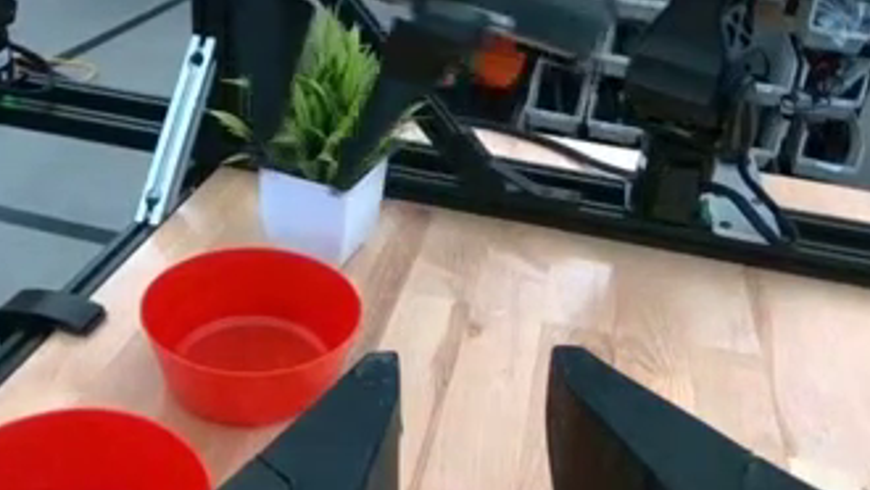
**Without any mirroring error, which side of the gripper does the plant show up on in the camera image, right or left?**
left

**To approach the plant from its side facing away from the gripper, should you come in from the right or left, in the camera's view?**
left

